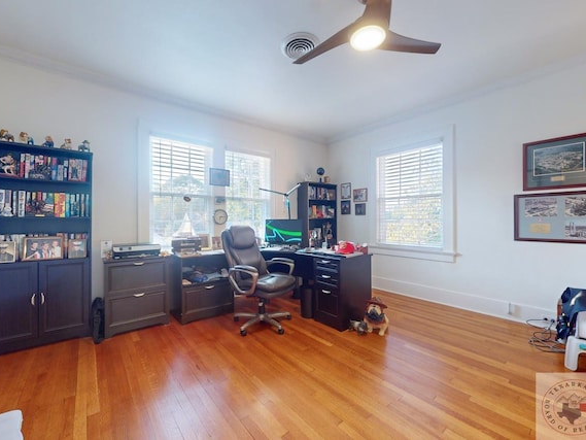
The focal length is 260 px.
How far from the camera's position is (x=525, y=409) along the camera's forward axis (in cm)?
164

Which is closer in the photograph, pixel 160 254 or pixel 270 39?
pixel 270 39

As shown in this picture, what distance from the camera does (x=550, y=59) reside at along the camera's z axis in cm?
266

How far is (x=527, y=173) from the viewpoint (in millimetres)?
2947

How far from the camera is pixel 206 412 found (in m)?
1.56

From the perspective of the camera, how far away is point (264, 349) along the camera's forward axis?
2.32 m

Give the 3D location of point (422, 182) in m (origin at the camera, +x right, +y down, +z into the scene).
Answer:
(1.80, -0.52, 3.79)

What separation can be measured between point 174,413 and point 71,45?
3.02m

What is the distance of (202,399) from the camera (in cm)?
168

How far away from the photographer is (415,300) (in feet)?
12.2

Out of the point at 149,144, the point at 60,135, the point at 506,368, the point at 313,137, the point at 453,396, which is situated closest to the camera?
the point at 453,396

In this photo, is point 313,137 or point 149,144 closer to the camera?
point 149,144

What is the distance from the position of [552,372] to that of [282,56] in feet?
10.9

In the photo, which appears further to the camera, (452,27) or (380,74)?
(380,74)

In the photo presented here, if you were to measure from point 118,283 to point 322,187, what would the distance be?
334cm

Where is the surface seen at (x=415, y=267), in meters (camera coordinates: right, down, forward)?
(1.73, 0.68, 3.86)

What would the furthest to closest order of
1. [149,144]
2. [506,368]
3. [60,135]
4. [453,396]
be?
[149,144], [60,135], [506,368], [453,396]

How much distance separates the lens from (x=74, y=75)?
2591mm

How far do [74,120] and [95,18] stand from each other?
1.13 meters

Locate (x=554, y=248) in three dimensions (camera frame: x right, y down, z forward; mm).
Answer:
(2657, 294, 2832)

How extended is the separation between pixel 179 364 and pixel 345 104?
3434mm

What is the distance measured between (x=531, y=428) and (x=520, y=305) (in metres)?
1.92

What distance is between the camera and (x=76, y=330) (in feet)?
7.87
